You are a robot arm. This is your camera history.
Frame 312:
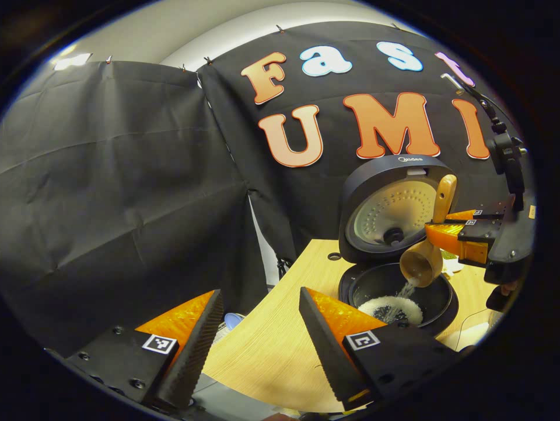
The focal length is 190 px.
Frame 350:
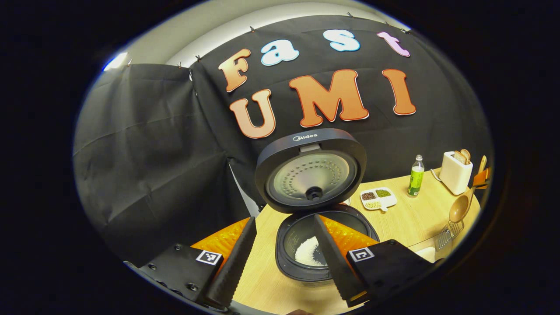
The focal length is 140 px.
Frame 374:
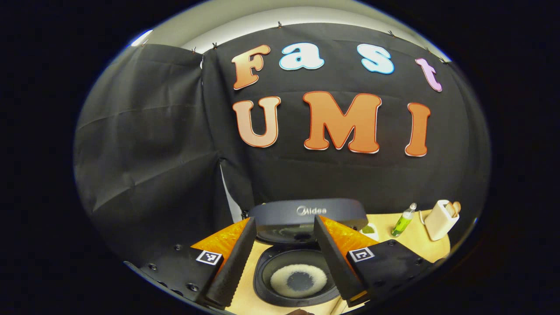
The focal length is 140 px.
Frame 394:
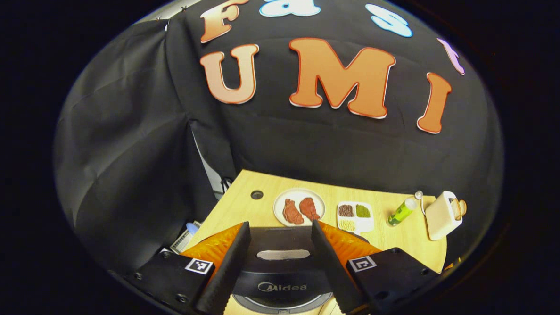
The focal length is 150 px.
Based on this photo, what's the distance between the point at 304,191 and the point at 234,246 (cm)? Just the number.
57.9
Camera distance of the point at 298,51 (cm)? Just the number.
39.3
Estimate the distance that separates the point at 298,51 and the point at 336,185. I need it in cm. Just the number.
69.7
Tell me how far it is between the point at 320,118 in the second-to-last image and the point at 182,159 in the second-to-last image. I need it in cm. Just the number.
80.6
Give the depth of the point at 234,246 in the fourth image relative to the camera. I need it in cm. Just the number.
9.1
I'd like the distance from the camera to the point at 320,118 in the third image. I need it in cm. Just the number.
59.8
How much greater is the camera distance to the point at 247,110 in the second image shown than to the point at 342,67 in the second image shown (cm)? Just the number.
34.1
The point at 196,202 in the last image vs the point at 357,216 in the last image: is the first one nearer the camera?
no
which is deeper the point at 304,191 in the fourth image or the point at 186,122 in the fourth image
point at 186,122 in the fourth image
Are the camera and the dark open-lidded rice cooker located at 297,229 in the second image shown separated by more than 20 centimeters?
yes
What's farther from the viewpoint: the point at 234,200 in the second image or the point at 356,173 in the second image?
point at 234,200 in the second image
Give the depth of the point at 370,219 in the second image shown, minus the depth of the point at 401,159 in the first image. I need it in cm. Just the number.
18.8
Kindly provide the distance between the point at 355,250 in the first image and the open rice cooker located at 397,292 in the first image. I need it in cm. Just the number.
17.9
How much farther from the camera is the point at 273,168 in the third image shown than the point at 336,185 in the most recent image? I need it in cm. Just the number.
11.5
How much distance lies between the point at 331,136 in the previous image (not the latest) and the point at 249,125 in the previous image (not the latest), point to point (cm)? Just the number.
48.6
